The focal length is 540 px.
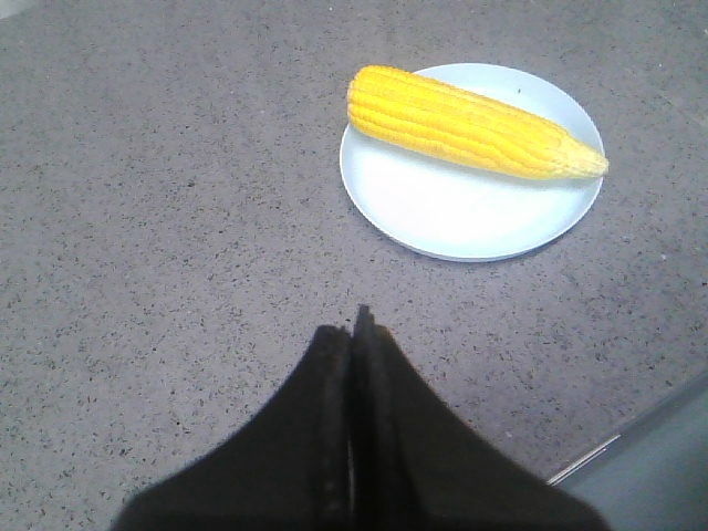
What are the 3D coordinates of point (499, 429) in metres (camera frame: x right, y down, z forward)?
(0.079, 0.104, 0.299)

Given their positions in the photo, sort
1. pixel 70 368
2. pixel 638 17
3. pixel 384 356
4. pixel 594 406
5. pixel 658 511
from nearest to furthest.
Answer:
1. pixel 384 356
2. pixel 658 511
3. pixel 594 406
4. pixel 70 368
5. pixel 638 17

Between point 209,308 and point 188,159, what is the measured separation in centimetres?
13.9

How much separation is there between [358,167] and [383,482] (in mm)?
337

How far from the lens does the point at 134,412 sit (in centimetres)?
32.5

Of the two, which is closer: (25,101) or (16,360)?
(16,360)

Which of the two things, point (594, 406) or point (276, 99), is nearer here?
point (594, 406)

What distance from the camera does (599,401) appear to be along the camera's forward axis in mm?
303

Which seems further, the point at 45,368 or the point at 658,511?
the point at 45,368

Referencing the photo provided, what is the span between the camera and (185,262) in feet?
1.247

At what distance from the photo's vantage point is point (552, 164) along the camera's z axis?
13.96 inches

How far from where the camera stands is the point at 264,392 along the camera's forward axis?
0.323m

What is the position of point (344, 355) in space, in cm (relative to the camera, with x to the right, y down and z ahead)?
(-0.2, 2.3, 10.8)

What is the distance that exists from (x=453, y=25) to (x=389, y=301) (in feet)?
0.944

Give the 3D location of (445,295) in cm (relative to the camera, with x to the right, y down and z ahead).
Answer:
(5.8, 3.5, 34.7)

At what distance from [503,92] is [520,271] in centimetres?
16.0

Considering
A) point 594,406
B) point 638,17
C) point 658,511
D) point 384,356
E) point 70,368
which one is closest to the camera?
point 384,356

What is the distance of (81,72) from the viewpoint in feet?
1.687

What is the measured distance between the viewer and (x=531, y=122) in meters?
0.357

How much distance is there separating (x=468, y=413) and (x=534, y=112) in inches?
9.41

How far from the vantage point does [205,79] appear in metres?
0.491

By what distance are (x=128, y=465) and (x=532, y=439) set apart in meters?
0.224

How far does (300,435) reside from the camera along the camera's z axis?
2.96 inches
